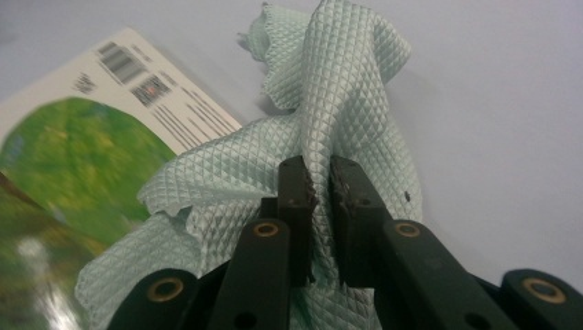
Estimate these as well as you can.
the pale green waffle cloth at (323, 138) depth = 9 centimeters
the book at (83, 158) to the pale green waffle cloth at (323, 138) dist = 10 centimeters
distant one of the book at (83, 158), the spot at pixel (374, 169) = the book at (83, 158)
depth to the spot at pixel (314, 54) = 10 centimeters
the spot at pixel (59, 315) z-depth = 10 centimeters
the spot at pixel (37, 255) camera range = 11 centimeters
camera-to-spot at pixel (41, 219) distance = 12 centimeters
